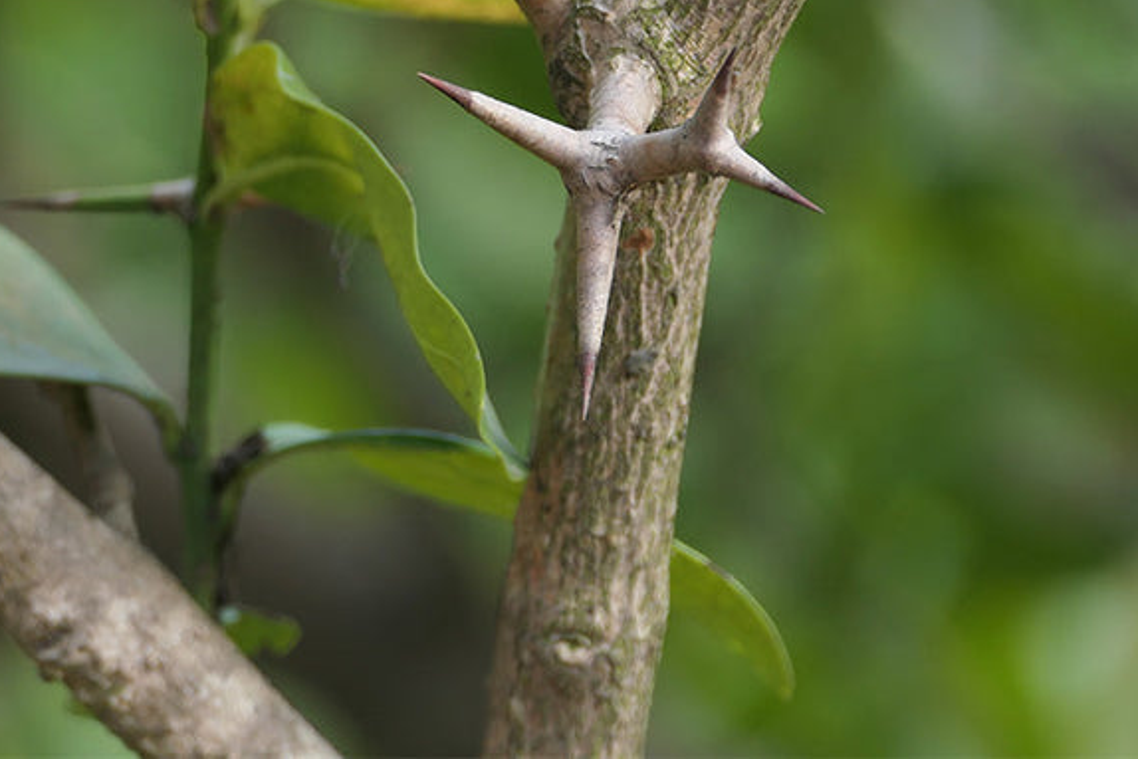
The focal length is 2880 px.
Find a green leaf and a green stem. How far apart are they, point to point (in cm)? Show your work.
Green leaf: at (502, 496), depth ≈ 22.3 cm
Green stem: at (213, 218), depth ≈ 22.8 cm
Gap across the image ≈ 3.1 cm
Depth gap = 22.8 − 22.3 = 0.5 cm
Distance = √(gap across the image² + depth gap²) = √(3.1² + 0.5²) = 3.1 cm
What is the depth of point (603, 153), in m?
0.180
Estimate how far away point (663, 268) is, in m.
0.201
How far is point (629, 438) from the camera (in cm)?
20.6
